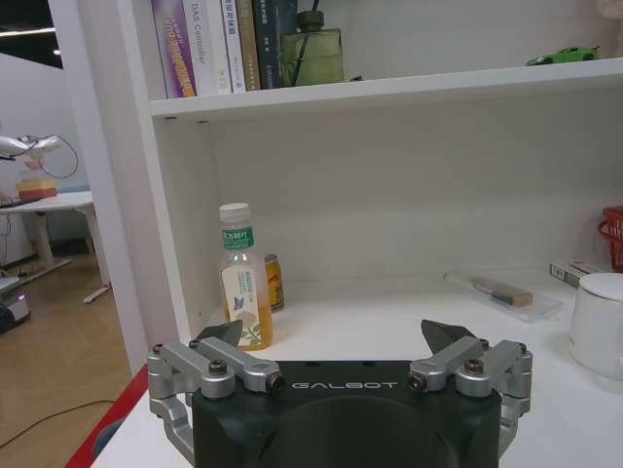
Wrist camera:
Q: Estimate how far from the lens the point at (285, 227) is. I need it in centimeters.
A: Roughly 76.0 cm from the viewpoint.
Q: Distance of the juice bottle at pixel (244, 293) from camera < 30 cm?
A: No
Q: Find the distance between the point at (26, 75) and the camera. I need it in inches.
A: 150.4 in or so.
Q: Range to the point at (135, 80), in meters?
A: Looks like 0.473 m.
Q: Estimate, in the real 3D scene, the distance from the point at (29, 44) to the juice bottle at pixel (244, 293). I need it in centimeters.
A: I'd say 533.5 cm.
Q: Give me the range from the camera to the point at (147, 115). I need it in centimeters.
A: Maybe 48.3 cm.
